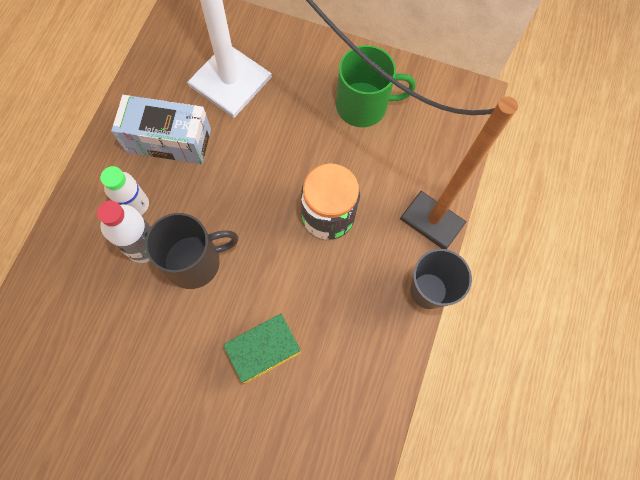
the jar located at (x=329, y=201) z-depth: 74 cm
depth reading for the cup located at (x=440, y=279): 81 cm
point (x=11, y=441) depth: 74 cm
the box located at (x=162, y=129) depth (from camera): 80 cm
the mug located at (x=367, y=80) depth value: 90 cm
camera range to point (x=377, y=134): 89 cm
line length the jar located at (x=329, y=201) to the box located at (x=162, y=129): 28 cm
